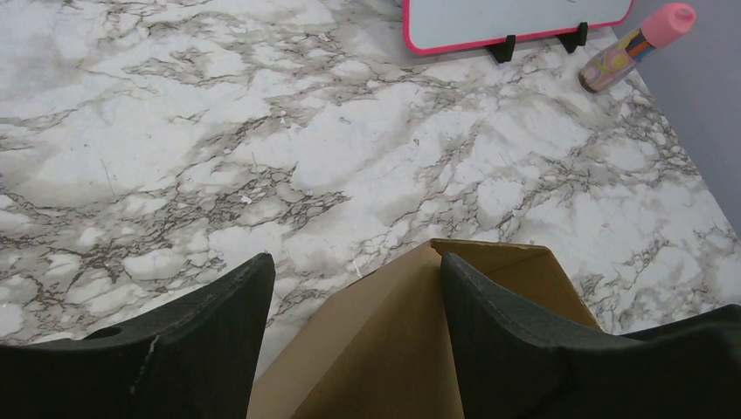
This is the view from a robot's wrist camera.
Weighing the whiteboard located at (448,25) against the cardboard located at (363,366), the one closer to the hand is the cardboard.
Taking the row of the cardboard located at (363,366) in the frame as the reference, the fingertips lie above it.
